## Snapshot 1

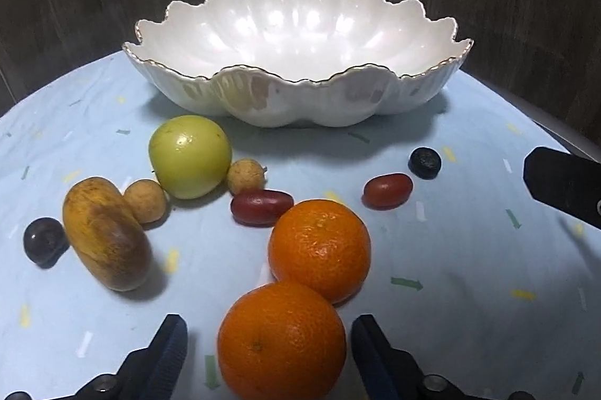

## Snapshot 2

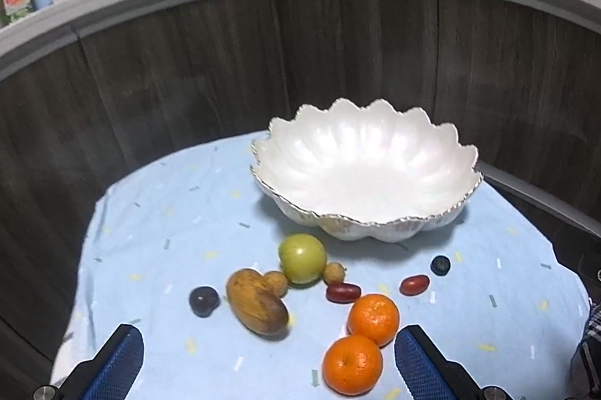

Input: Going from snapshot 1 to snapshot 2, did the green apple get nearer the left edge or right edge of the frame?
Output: Right edge
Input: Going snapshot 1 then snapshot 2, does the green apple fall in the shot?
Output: Yes
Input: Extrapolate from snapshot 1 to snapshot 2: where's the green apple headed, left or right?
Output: Right
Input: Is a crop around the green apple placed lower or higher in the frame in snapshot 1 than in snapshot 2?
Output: Higher
